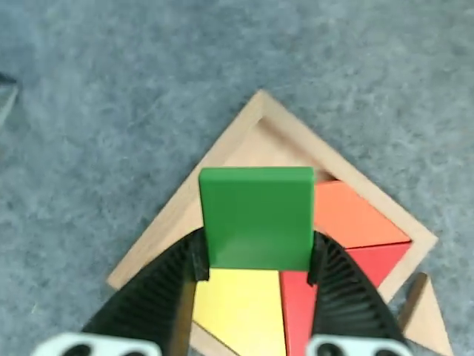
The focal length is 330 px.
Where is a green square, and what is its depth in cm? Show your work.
Position in the image: (257, 209)
Endpoints: (203, 218), (312, 218)
Apparent size = 312 - 203 = 109 px
True size ≈ 3.5 cm
Depth = focal length × true size / apparent size = 330 × 3.5 / 109 = 10.6 cm
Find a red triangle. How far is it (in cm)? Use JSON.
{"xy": [375, 259], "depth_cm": 17.1}
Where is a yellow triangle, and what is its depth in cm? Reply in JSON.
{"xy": [238, 305], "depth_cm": 16.6}
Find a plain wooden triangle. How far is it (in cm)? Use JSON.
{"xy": [422, 324], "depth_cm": 17.3}
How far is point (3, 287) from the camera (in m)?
0.167
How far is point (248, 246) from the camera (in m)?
0.112
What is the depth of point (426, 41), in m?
0.181
